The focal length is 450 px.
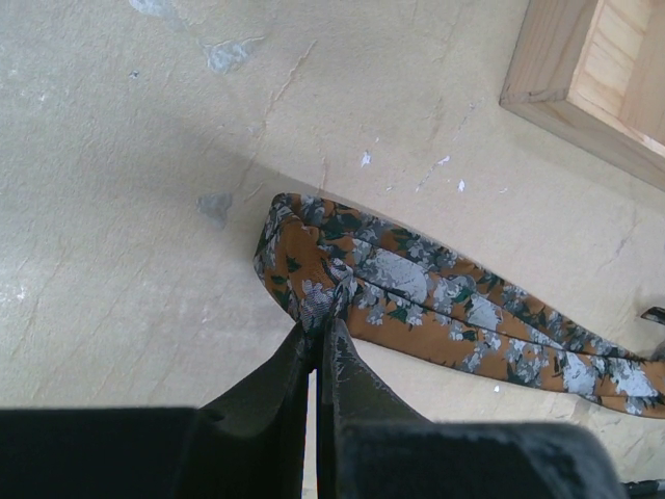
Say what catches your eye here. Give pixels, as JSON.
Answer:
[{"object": "brown-orange tie", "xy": [481, 312]}]

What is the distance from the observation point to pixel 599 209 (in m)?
0.341

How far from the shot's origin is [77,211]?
19.3cm

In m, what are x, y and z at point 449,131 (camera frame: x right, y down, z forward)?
(0.070, -0.070, 0.265)

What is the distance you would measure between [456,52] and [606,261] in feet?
0.738

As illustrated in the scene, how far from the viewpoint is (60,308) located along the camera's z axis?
0.651 feet

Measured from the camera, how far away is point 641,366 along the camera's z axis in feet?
1.303

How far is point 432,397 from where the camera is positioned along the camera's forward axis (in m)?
0.310

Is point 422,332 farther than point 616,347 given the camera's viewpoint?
No

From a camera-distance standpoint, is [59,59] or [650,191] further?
[650,191]

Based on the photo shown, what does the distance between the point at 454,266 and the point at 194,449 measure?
258mm

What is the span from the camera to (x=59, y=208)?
0.190 m

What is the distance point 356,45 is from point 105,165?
0.440ft

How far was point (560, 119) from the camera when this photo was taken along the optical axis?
26.5 cm

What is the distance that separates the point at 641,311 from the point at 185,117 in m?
0.421

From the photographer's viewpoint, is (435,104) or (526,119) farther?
(526,119)

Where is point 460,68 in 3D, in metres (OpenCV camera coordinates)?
(0.075, -0.106, 0.258)

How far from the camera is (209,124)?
0.680 ft
